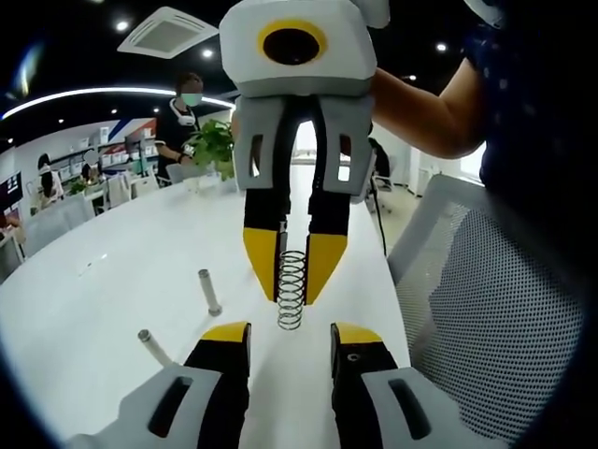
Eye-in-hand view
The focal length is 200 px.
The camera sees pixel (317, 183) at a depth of 10.4 centimeters.
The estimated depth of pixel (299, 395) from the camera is 11.8 centimeters.
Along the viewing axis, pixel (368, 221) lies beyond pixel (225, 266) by 17.5 centimeters.
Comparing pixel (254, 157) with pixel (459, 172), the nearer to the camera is pixel (254, 157).
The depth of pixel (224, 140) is 68.0 centimeters.
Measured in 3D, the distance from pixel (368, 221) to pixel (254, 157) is 41.7 centimeters.
